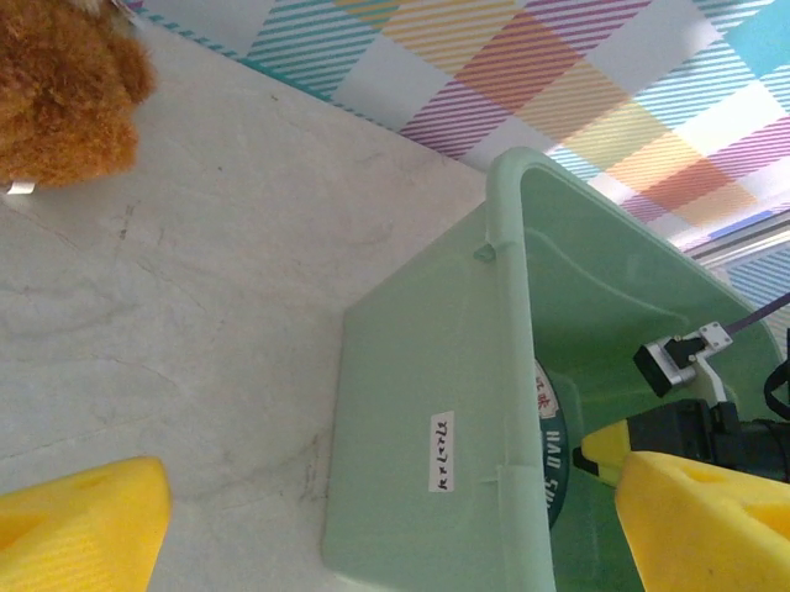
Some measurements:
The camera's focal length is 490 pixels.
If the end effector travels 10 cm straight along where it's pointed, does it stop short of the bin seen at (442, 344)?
Yes
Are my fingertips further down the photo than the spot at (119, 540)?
No
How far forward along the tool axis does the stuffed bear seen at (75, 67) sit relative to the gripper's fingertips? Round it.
Around 21 cm
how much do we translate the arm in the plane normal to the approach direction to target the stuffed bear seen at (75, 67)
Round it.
Left: 16 cm; up: 7 cm
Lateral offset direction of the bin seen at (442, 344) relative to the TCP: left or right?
Right
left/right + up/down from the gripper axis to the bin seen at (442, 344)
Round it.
Right: 3 cm; down: 6 cm
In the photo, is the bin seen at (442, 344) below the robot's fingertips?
No
